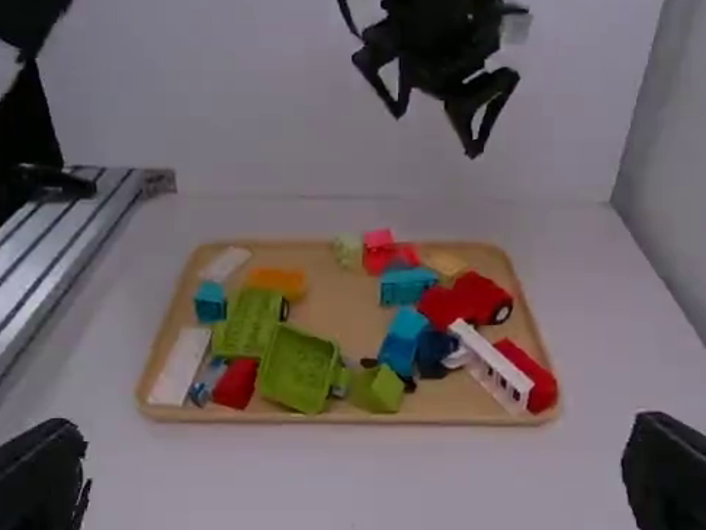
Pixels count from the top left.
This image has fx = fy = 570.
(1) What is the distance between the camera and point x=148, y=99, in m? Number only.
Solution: 0.753
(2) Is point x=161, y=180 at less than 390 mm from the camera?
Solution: No.
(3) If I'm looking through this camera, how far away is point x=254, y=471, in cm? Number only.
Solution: 46.0
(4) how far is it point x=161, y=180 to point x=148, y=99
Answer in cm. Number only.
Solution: 12.1
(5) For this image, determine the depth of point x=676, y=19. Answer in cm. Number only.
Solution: 67.9
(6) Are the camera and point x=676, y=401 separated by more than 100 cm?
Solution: No.
